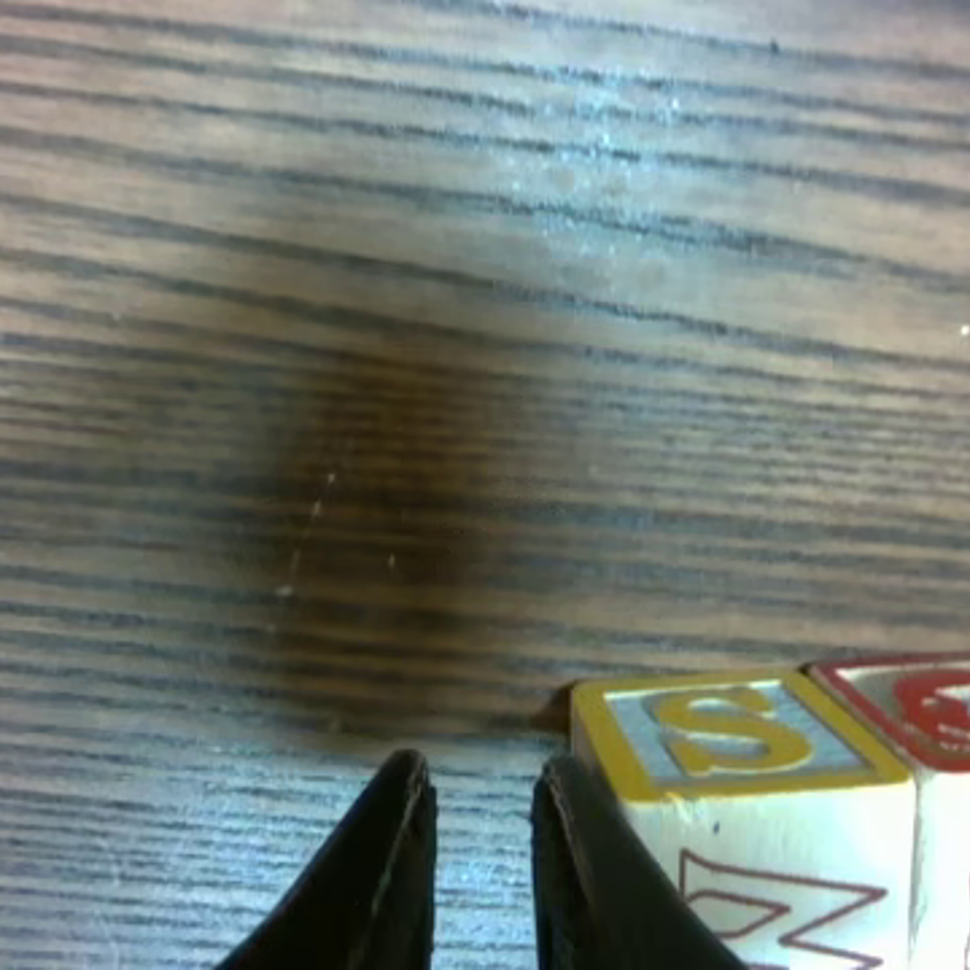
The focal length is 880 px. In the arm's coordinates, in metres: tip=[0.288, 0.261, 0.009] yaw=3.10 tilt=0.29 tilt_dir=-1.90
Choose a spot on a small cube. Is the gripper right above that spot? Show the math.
Small cube: pixel (766, 793)
Where the gripper would land: (468, 737)
Offset right in the image ≈ 0.026 m
Offset up in the image ≈ 0.007 m (measured in the arm's xy plane; from this camera angle, the point appears below the landing spot)
Image right, in the arm's axes = (cos(yaw), sin(yaw)) = (cos(3.10), sin(3.10)) = (-0.999, 0.042)
Image up, in the arm's axes = (-sin(yaw), cos(yaw)) = (-0.042, -0.999)
Move = offset right × image right + offset up × image up = 0.026 × (-0.999, 0.042) + 0.007 × (-0.042, -0.999) = (-0.026, -0.006) m
New position = tip + move = (0.288, 0.261) + (-0.026, -0.006) = (0.262, 0.255) m
Length of the move = √((-0.026)² + (-0.006)²) = 0.027 m
Lined up (within 0.02 m)? 0.027 ≥ 0.02, so no
